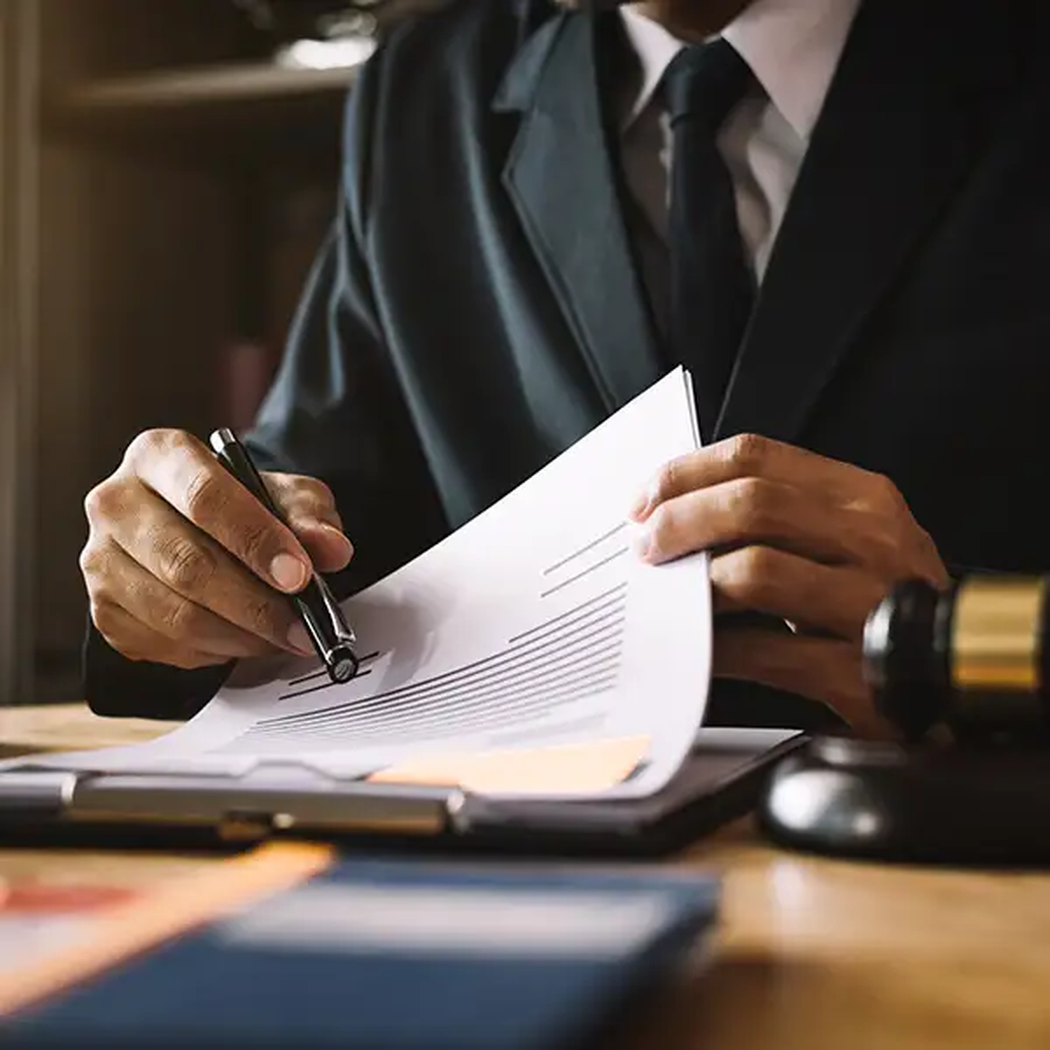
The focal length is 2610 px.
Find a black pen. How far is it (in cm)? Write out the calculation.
Pixel: (315, 590)
Endpoints: (223, 429), (352, 676)
Span in the image = sqrt((352 - 223)^2 + (676 - 429)^2) = 279 px
Real span: about 10.6 cm
Distance = focal length * real span / span in the image = 2610 * 10.6 / 279 = 99.2 cm
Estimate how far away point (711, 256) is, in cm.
125.7
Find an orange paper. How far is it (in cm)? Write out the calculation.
Pixel: (527, 769)
Endpoints: (370, 779), (643, 758)
Span in the image = sqrt((643 - 370)^2 + (779 - 758)^2) = 274 px
Real span: about 8.4 cm
Distance = focal length * real span / span in the image = 2610 * 8.4 / 274 = 80.0 cm
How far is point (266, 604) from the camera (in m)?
1.013
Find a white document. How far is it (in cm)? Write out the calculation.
Pixel: (496, 637)
Endpoints: (34, 763), (700, 553)
Span in the image = sqrt((700 - 34)^2 + (763 - 553)^2) = 698 px
Real span: about 24.7 cm
Distance = focal length * real span / span in the image = 2610 * 24.7 / 698 = 92.4 cm
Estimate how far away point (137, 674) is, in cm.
113.6
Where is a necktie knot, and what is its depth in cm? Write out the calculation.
Pixel: (706, 83)
Endpoints: (669, 114), (739, 55)
Span in the image = sqrt((739 - 669)^2 + (114 - 55)^2) = 92 px
Real span: about 4.5 cm
Distance = focal length * real span / span in the image = 2610 * 4.5 / 92 = 127.7 cm
